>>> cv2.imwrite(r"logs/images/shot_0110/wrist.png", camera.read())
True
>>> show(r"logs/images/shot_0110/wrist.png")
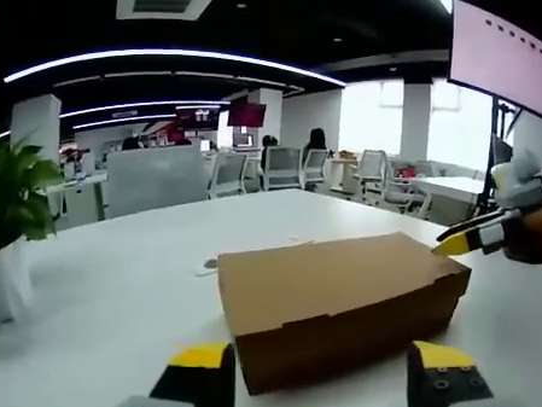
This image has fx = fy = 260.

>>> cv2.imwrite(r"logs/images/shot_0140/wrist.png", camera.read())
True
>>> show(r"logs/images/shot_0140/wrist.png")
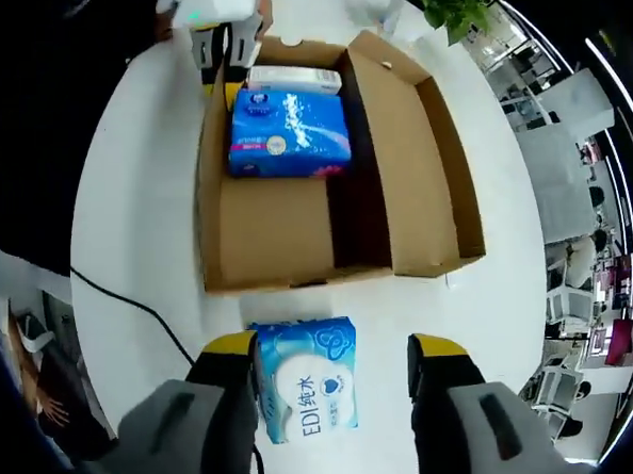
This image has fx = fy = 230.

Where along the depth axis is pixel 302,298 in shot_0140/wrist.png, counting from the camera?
0.8 ft
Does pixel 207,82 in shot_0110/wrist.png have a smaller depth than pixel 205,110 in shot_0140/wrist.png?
Nope
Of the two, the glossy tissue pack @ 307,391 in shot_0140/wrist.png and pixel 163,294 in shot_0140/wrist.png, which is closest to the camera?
The glossy tissue pack @ 307,391 in shot_0140/wrist.png
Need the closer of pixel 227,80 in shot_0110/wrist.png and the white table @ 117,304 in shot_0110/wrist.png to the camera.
The white table @ 117,304 in shot_0110/wrist.png
